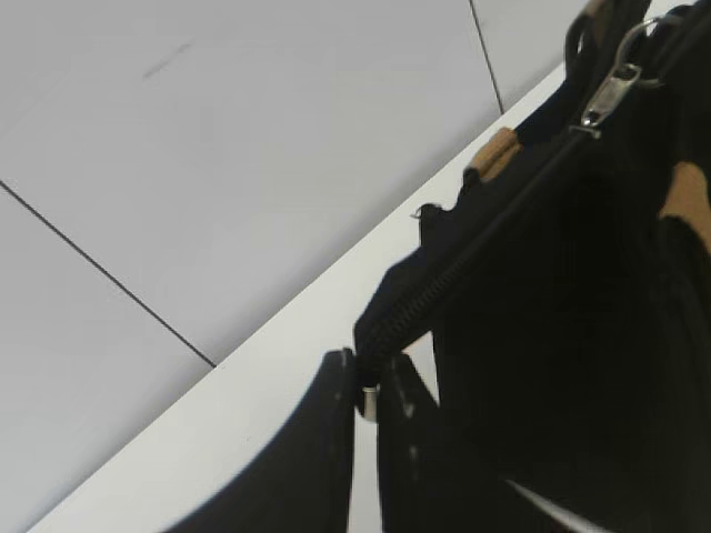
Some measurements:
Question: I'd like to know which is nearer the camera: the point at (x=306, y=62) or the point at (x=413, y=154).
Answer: The nearer one is the point at (x=306, y=62).

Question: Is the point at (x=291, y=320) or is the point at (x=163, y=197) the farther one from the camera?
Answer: My answer is the point at (x=291, y=320).

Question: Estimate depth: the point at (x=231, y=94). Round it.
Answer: 40 centimeters, roughly.

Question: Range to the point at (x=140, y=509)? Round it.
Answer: Roughly 41 centimeters.

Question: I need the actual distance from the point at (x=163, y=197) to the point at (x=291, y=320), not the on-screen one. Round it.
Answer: I'd say 15 centimeters.

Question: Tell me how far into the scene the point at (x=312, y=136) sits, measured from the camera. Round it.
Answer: 46 centimeters, roughly.

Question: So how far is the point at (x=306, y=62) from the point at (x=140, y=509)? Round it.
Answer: 36 centimeters or so.

